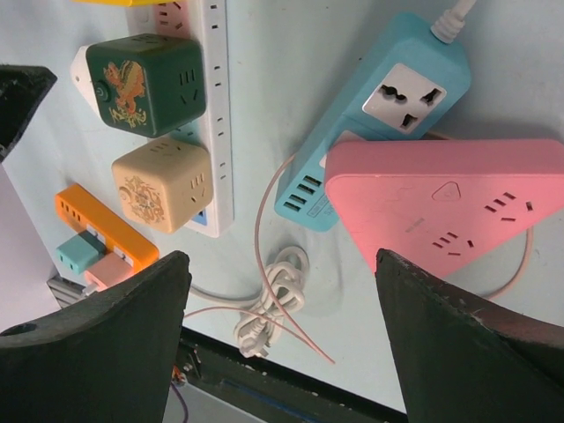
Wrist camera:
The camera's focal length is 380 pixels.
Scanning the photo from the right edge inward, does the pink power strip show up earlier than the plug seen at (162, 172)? yes
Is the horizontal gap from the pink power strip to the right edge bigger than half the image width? no
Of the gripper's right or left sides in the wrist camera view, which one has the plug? left
